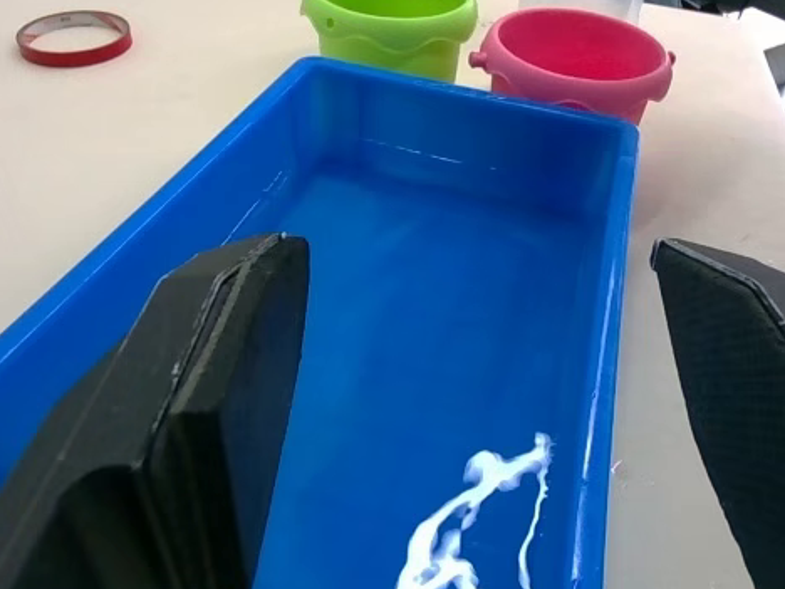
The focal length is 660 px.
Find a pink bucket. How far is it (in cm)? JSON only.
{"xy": [564, 57], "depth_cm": 44.9}
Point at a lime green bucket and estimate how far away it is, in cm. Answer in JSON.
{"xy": [411, 32], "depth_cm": 42.6}
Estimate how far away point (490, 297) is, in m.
0.334
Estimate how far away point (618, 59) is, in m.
0.441
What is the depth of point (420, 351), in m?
0.302
